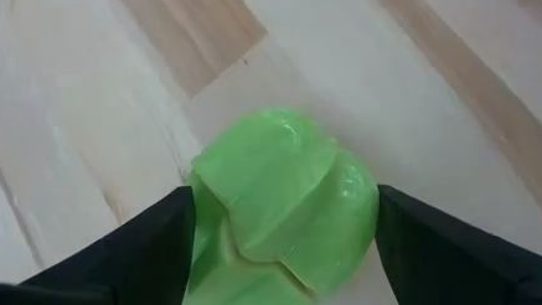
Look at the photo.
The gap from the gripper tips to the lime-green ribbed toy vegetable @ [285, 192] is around 0.5 centimetres.
